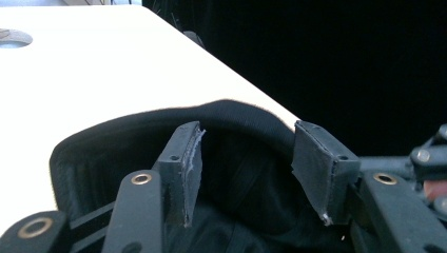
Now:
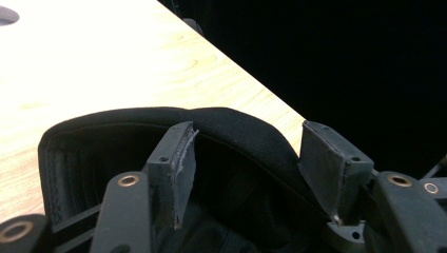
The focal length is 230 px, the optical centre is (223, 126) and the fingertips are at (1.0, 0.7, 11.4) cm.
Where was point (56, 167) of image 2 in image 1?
[67, 180]
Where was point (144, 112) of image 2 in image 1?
[152, 114]
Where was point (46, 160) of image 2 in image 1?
[58, 174]
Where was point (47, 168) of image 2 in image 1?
[60, 182]
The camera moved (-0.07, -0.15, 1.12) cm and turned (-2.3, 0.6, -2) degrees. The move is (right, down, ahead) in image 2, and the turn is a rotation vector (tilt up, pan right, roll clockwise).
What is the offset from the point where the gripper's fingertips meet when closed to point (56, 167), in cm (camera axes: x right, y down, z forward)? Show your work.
Same point in image 1: (67, 180)
Lens distortion: small, but there's too little parallax to triangulate reliably
Estimated depth ≈ 13.3 cm
Right of the camera = (x − centre x) × depth / focal length = (56 − 223) × 13.3 / 230 = -9.7 cm
Down from the camera = (y − centre y) × depth / focal length = (167 − 126) × 13.3 / 230 = 2.4 cm
From the fingertips = (right, down, depth) − fingertips = (-9.7, 2.4, 13.3) − (1.0, 0.7, 11.4) = (-10.7, 1.7, 1.9) cm
If I closed now, would that point be between the fingertips? no
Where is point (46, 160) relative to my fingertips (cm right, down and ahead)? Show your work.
Same point in image 1: (58, 174)
Lens distortion: small
With the camera's turn undone = (58, 174) rotated by (2.3, -0.6, 2) degrees = (54, 159)
Parallax in x = 54 − 46 = 8 px, too small to triangulate
Estimated depth ≈ 13.1 cm
Right of the camera = (x − centre x) × depth / focal length = (46 − 223) × 13.1 / 230 = -10.1 cm
Down from the camera = (y − centre y) × depth / focal length = (160 − 126) × 13.1 / 230 = 1.9 cm
From the fingertips = (right, down, depth) − fingertips = (-10.1, 1.9, 13.1) − (1.0, 0.7, 11.4) = (-11.1, 1.2, 1.7) cm
If I closed now, would that point be between the fingertips? no
